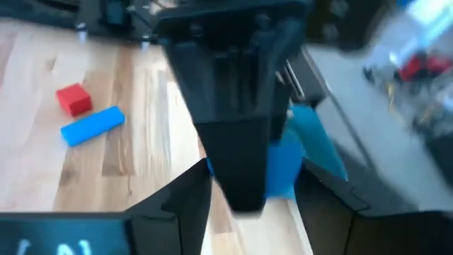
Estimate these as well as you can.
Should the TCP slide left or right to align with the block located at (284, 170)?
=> Right.
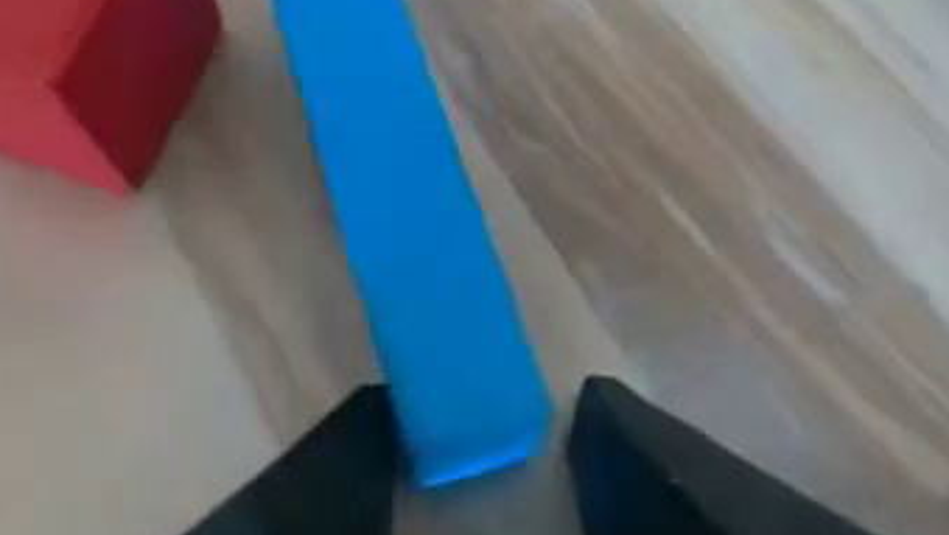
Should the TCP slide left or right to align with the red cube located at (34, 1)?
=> Left.
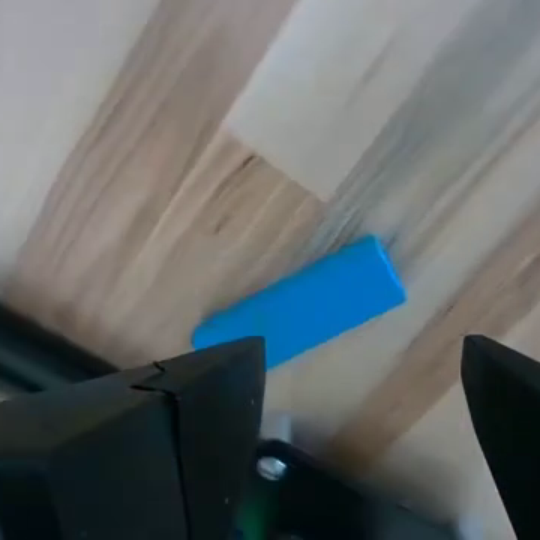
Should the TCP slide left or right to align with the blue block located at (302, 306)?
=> Left.
